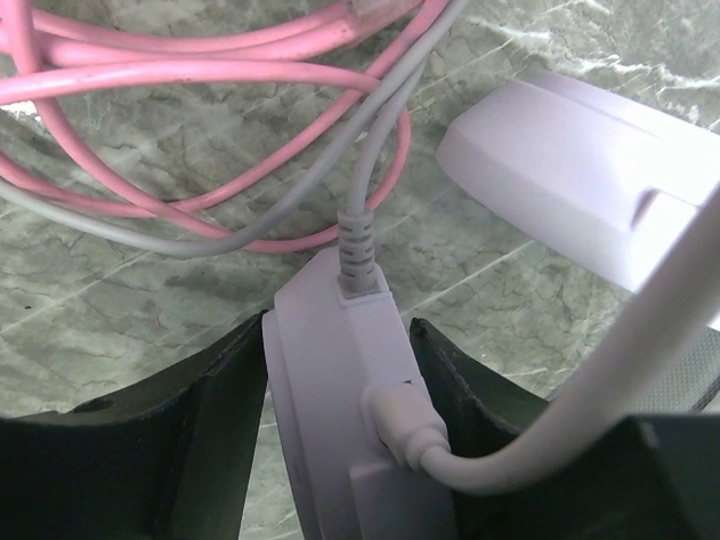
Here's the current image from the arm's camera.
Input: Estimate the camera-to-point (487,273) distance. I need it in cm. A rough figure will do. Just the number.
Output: 19
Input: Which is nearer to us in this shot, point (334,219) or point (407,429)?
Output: point (407,429)
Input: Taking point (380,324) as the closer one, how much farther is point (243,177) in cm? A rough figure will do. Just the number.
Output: 3
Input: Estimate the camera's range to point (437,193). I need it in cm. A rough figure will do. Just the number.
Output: 16
